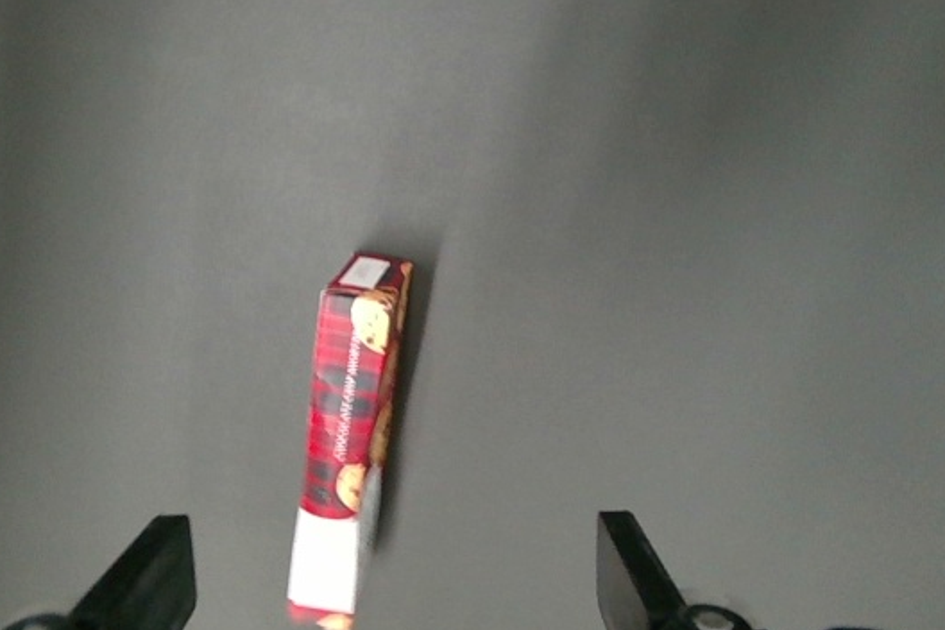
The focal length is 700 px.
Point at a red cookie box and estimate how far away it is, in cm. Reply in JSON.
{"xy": [349, 428], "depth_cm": 40.8}
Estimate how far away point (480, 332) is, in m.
0.482
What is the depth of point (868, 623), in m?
0.542
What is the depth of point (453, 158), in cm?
44.6
